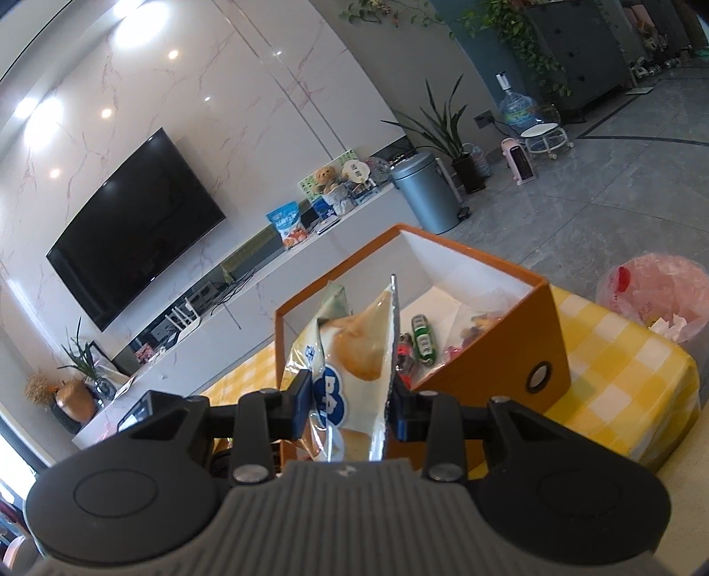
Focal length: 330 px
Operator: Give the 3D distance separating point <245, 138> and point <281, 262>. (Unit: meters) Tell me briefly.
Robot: Straight-line distance, point <245, 138> to point <281, 262>: 0.754 m.
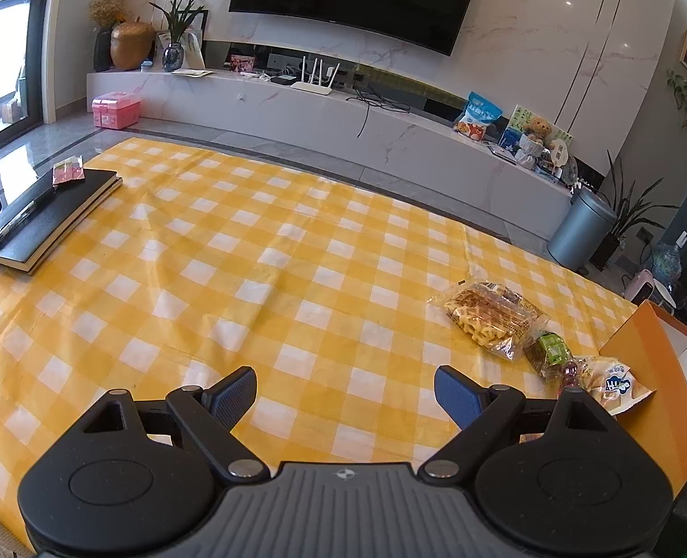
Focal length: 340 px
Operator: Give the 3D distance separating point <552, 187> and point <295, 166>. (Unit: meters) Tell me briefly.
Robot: Straight-line distance, point <552, 187> to point <295, 166>: 1.261 m.
